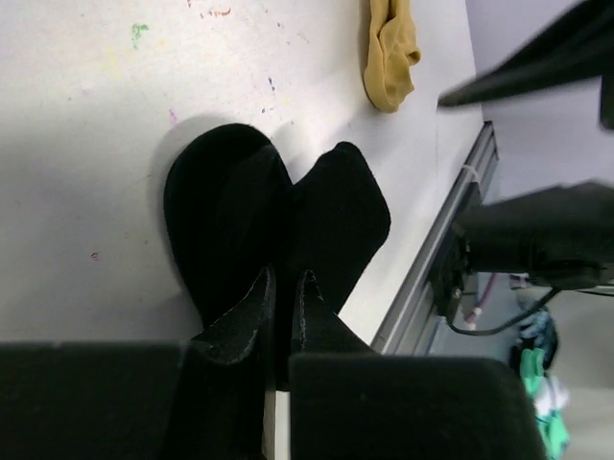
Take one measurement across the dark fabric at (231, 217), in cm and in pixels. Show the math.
Real size: about 4.7 cm
Edges: (171, 245), (287, 192)
Size in pixels = sqrt((287 - 171)^2 + (245 - 192)^2) = 128 px
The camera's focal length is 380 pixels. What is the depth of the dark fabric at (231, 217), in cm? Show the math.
Distance = focal length * real size / size in pixels = 380 * 4.7 / 128 = 14.0 cm
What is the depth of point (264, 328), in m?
0.09
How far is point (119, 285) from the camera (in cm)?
12.2
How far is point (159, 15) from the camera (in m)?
0.14
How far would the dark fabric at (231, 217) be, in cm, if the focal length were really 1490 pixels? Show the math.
Distance = focal length * real size / size in pixels = 1490 * 4.7 / 128 = 54.7 cm
